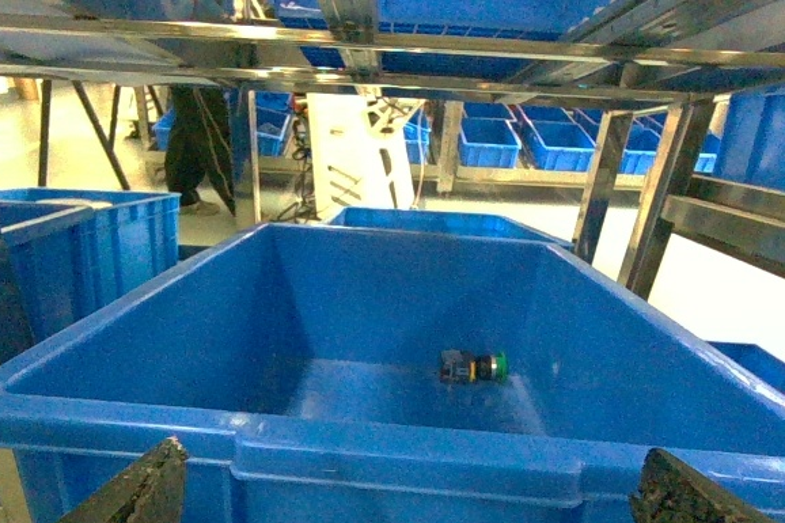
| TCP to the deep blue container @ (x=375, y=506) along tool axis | 0.072 m |
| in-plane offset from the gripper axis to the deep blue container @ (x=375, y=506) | 0.005 m to the left / 0.090 m down |
